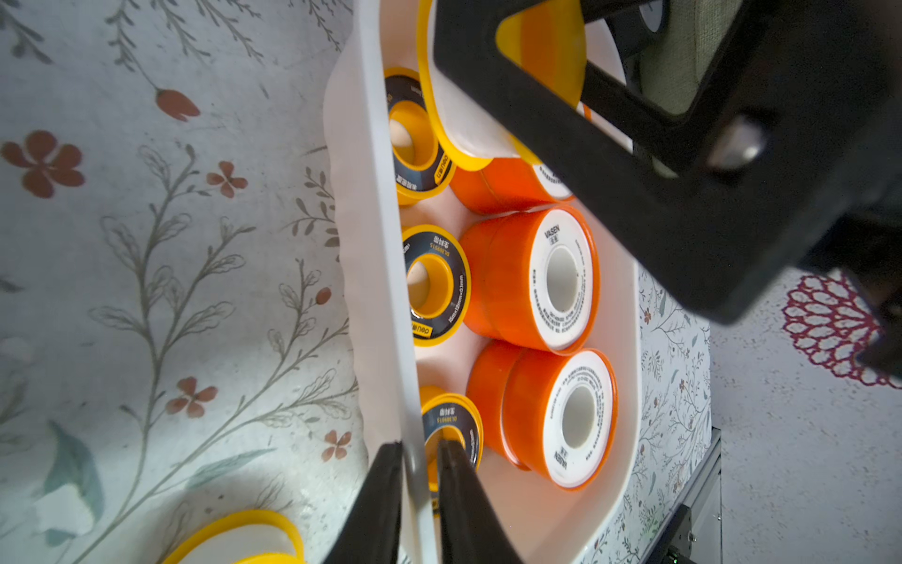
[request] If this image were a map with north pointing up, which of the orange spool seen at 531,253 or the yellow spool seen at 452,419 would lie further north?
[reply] the orange spool
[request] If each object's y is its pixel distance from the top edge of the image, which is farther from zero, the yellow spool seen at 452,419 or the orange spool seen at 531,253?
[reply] the yellow spool
